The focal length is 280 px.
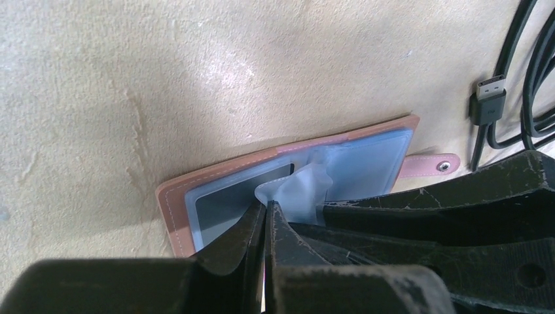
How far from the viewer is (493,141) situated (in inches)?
9.81

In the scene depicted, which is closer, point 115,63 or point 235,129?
point 115,63

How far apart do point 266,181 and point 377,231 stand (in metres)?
0.062

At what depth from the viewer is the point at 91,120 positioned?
0.305 ft

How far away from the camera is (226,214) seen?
0.466 feet

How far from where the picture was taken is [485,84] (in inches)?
7.44

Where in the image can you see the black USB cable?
(487, 104)

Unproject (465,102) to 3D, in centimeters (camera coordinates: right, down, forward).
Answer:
(13.5, -4.2, 20.5)

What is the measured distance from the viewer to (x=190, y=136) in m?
0.115

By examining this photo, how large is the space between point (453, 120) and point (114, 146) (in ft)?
0.727

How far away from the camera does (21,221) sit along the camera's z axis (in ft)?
0.335

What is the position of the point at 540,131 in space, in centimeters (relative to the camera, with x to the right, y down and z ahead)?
(25.0, -2.7, 26.8)

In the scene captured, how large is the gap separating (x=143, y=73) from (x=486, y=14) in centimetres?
18.3

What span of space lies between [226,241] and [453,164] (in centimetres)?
23.1

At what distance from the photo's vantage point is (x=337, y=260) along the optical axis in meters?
0.121

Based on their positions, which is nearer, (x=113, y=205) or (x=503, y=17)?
(x=113, y=205)

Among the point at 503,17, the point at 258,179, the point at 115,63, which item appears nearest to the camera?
the point at 115,63

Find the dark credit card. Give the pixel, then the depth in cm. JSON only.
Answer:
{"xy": [226, 206], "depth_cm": 13.9}

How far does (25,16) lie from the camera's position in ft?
0.235
